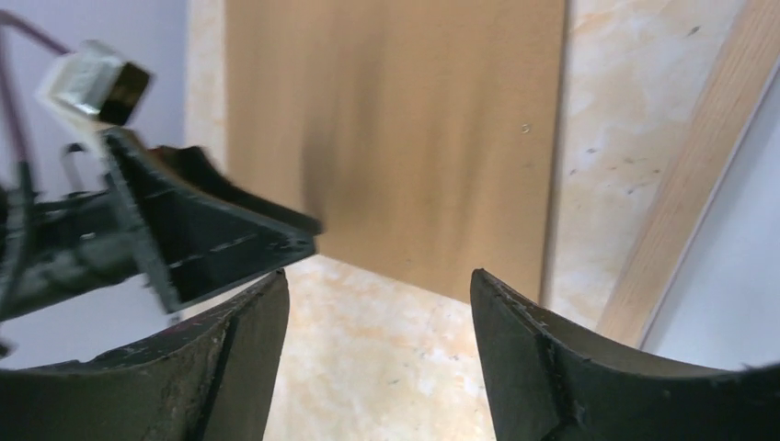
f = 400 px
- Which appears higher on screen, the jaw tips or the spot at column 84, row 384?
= the jaw tips
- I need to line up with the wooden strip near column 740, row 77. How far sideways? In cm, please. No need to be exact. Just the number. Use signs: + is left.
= -13
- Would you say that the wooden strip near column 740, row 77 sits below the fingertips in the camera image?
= no
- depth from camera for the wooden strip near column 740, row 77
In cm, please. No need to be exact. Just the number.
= 14
